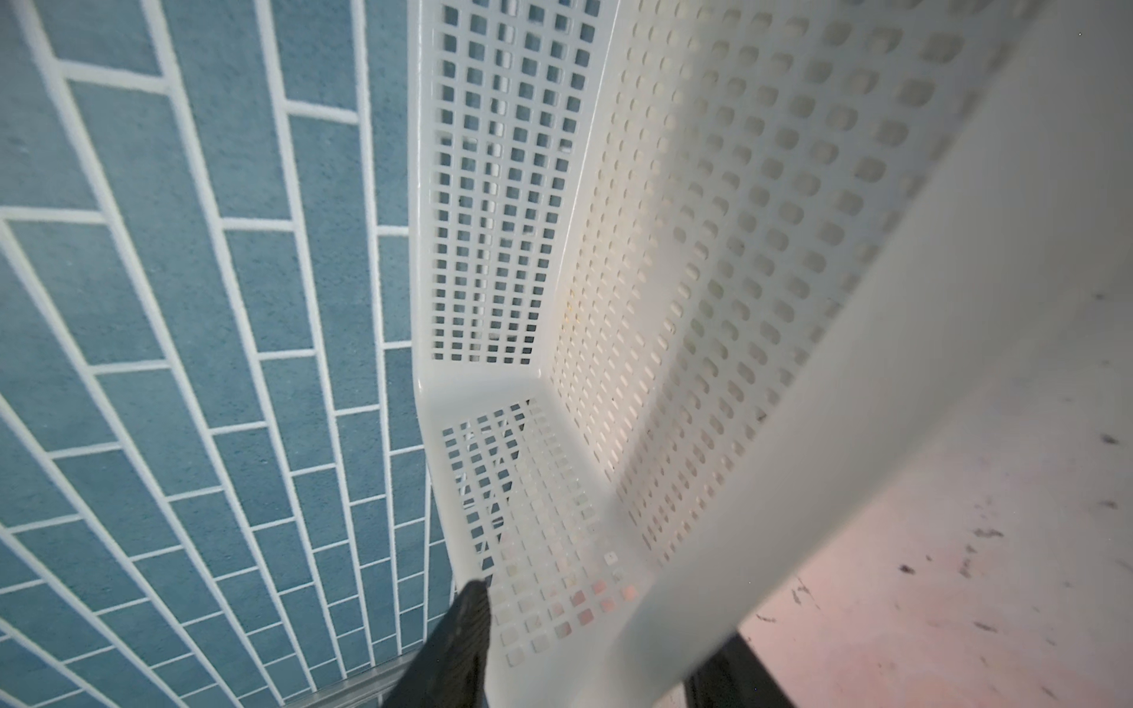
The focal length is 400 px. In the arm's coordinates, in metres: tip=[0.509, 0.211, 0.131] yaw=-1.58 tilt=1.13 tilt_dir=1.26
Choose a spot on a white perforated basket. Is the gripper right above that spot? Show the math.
White perforated basket: at (674, 166)
Going straight down, the gripper lands at: (845, 492)
Offset right in the picture ≈ -0.090 m
Offset up in the picture ≈ 0.121 m
Picture right, in the arm's axes = (cos(yaw), sin(yaw)) = (cos(-1.58), sin(-1.58)) = (-0.009, -1.000)
Picture up, in the arm's axes = (-sin(yaw), cos(yaw)) = (1.000, -0.009)
Move = offset right * picture right + offset up * picture up = -0.090 * (-0.009, -1.000) + 0.121 * (1.000, -0.009) = (0.122, 0.089) m
Goal = tip + move = (0.509, 0.211) + (0.122, 0.089) = (0.631, 0.300) m
Length of the move = sqrt(0.122^2 + 0.089^2) = 0.151 m
Lined up (within 0.02 m)? 0.151 >= 0.02, so no
